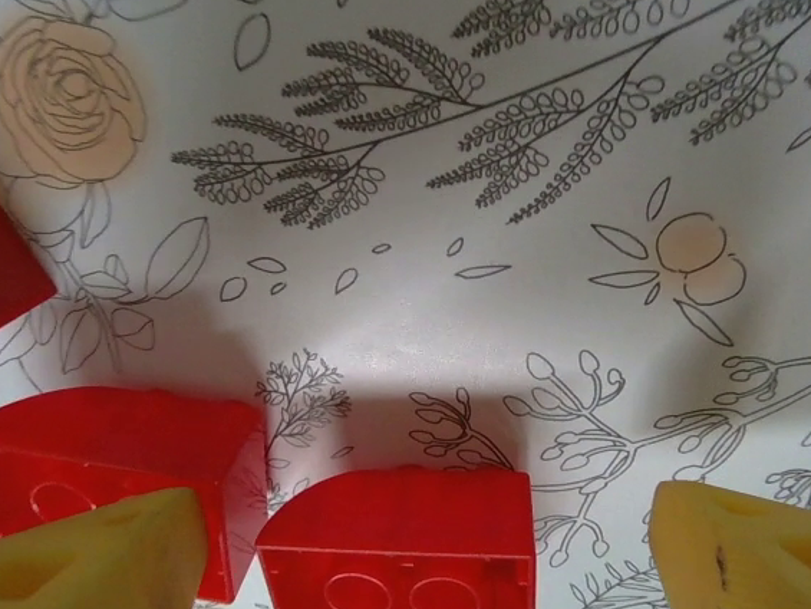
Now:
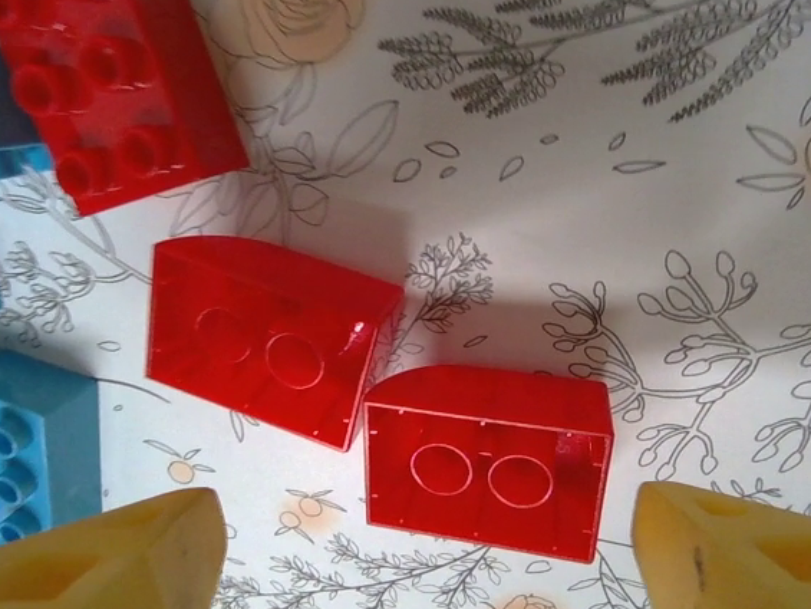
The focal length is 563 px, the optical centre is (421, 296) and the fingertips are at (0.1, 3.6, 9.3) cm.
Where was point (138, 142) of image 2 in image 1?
out of view
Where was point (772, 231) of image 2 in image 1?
[633, 328]
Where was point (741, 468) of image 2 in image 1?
[632, 549]
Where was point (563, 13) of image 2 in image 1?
[372, 113]
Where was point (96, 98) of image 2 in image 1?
out of view
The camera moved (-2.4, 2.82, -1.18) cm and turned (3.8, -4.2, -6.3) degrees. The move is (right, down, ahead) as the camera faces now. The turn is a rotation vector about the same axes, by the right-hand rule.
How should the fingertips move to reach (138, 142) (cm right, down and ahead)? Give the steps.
In image 1: out of view, so can't triangulate
Estimated depth ≈ 10.5 cm
Right of the camera = (x − centre x) × depth ÷ focal length = (138 − 421) × 10.5 ÷ 563 = -5.3 cm
Down from the camera = (y − centre y) × depth ÷ focal length = (142 − 296) × 10.5 ÷ 563 = -2.9 cm
From the fingertips = (right, down, depth) − fingertips = (-5.3, -2.9, 10.5) − (0.1, 3.6, 9.3) = (-5.4, -6.5, 1.2) cm
Would closing now pinch that exact spot? no
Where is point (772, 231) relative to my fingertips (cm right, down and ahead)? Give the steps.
In image 1: (633, 328)
Lens distortion: small
With the camera's turn undone = (633, 328) rotated by (-3.8, 4.2, 6.3) degrees = (676, 394)
Shift in y = 394 − 231 = 163 px
Pixels from centre = 394 − 296 = 98 px
Depth = (focal length × move down − pixels from centre × move ahead) ÷ shift = (563 × 2.82 − 98 × (-1.18)) ÷ 163 = (1587.66 − (-115.64)) ÷ 163 = 1703.3 ÷ 163 = 10.4 cm
Right of the camera = (x − centre x) × depth ÷ focal length = (772 − 421) × 10.4 ÷ 563 = 6.5 cm
Down from the camera = (y − centre y) × depth ÷ focal length = (231 − 296) × 10.4 ÷ 563 = -1.2 cm
From the fingertips = (right, down, depth) − fingertips = (6.5, -1.2, 10.4) − (0.1, 3.6, 9.3) = (6.4, -4.8, 1.1) cm
Would closing now pinch that exact spot? no
